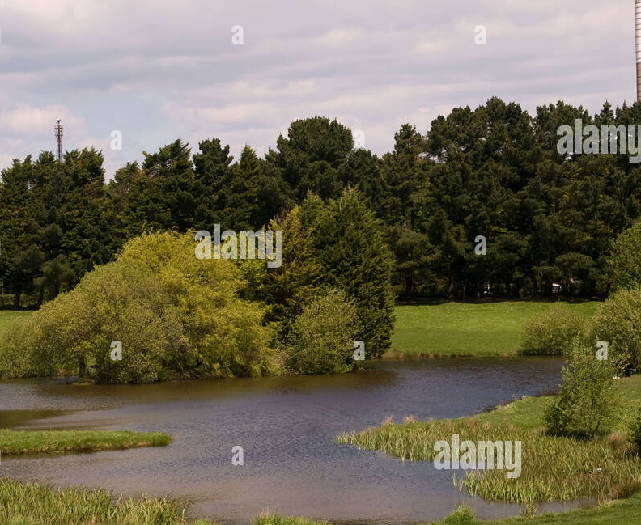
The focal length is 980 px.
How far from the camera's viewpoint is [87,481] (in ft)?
117

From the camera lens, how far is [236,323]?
74389mm

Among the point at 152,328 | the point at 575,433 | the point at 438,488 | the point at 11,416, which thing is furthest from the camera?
the point at 152,328

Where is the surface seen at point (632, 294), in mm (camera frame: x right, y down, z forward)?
(20279, 2144, 65709)

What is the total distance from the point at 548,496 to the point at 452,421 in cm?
1435

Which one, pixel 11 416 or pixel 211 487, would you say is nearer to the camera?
pixel 211 487

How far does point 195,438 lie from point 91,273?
31834 mm

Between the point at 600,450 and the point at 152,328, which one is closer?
the point at 600,450

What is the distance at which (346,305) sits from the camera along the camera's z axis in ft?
263

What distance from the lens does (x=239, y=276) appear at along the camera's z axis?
257ft

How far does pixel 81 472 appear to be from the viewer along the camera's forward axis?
124ft

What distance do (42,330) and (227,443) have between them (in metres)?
31.5

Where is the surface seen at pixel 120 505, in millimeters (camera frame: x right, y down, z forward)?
(-6291, 7702, 30321)

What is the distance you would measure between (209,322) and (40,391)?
551 inches

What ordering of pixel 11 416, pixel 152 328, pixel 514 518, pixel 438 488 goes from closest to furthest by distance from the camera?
pixel 514 518, pixel 438 488, pixel 11 416, pixel 152 328

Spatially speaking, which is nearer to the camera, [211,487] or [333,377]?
[211,487]

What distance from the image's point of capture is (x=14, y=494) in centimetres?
3193

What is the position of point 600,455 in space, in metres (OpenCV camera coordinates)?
(10.35, 7.20, 37.16)

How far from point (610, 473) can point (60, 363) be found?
161 ft

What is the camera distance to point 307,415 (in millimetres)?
53580

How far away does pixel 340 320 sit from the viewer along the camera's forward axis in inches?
3096

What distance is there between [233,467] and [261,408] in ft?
57.7

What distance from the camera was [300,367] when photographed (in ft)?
256
